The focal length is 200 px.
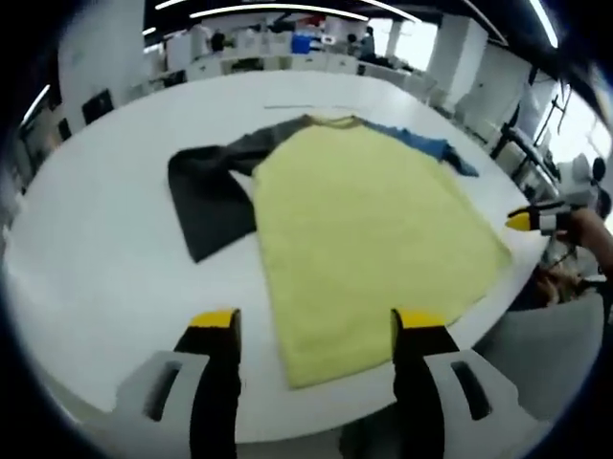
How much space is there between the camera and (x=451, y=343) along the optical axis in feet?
0.204

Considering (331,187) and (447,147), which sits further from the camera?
(447,147)

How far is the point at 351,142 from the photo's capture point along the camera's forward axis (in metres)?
0.342

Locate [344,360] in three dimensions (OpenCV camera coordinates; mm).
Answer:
(25, 110, 138)

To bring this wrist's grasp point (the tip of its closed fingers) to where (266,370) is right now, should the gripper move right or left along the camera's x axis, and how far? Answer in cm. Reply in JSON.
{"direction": "left", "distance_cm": 3.5}

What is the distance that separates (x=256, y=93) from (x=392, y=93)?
2.034ft

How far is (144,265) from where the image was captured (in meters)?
0.163

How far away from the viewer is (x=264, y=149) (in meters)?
0.288

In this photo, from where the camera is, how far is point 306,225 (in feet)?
0.712

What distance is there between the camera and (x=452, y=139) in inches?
19.82

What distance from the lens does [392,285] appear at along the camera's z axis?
0.185 m

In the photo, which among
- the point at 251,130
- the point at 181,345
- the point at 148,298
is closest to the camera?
the point at 181,345

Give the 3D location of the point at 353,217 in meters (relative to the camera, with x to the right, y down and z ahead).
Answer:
(0.046, -0.008, 0.232)

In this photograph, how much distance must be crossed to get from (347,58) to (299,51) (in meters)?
0.568

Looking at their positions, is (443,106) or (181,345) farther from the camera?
(443,106)

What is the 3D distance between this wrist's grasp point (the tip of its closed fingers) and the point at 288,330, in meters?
0.049

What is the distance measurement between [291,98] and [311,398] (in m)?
0.625

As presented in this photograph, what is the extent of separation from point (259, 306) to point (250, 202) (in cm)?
12.0

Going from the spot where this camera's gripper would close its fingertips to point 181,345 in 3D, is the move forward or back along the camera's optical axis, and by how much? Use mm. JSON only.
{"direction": "back", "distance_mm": 63}

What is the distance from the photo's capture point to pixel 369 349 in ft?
0.475

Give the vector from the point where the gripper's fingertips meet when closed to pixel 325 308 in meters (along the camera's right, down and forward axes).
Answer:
(0.012, 0.022, 0.042)

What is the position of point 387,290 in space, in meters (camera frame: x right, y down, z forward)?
(0.071, 0.064, 0.181)

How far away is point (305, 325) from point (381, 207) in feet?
0.559

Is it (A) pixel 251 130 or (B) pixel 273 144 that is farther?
(A) pixel 251 130

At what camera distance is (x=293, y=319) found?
15.7 centimetres

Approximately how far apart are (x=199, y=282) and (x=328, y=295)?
0.399ft

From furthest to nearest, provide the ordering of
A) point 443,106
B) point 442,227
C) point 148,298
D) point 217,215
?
point 443,106, point 442,227, point 217,215, point 148,298
